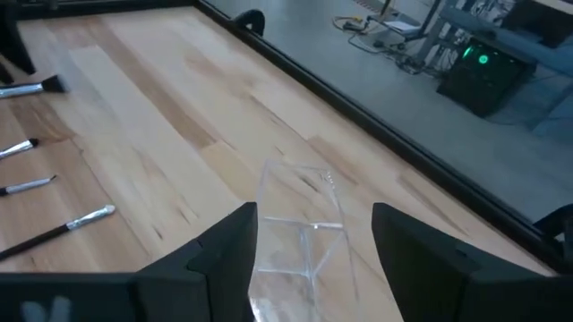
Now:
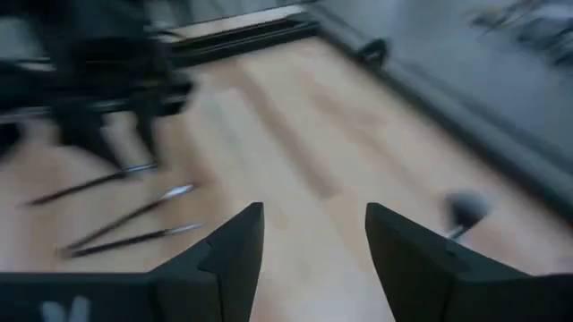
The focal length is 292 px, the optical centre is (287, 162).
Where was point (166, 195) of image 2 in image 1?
[2, 153]
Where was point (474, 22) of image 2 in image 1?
[343, 27]
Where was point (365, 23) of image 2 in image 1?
hidden
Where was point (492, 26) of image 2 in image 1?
[357, 31]
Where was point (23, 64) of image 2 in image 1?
out of view
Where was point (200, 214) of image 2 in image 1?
[53, 170]
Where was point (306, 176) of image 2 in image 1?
[183, 129]
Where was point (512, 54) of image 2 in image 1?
[372, 55]
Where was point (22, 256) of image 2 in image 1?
out of view
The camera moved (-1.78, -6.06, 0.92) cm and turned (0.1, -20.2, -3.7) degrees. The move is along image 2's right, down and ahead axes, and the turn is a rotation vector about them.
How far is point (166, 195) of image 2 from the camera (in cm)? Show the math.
In image 1: (2, 153)
Lens distortion: small
Corrected for the turn = (2, 153) rotated by (-0.1, 20.2, 3.7) degrees = (157, 144)
Shift in y = 144 − 195 = -51 px
Pixels from centre = 144 − 162 = -18 px
Depth = (focal length × move down − pixels from centre × move ahead) / shift = (292 × (-6.06) − (-18) × 0.92) / (-51) = (-1769.52 − (-16.56)) / (-51) = -1752.96 / (-51) = 34.4 cm
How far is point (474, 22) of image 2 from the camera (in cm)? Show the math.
In image 1: (343, 27)
Lens distortion: small
Corrected for the turn = (343, 27) rotated by (-0.1, 20.2, 3.7) degrees = (473, 15)
Shift in y = 15 − 22 = -7 px, too small to triangulate
Depth by eye ≈ 267.9 cm
